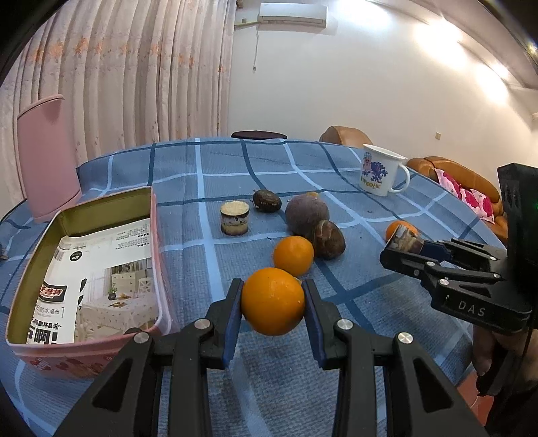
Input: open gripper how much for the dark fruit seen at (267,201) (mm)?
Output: Around 38 mm, I'd say.
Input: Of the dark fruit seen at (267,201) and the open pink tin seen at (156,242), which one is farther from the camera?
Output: The dark fruit sits farther back.
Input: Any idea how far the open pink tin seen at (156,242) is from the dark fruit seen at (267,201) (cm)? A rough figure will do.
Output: My estimate is 16 cm.
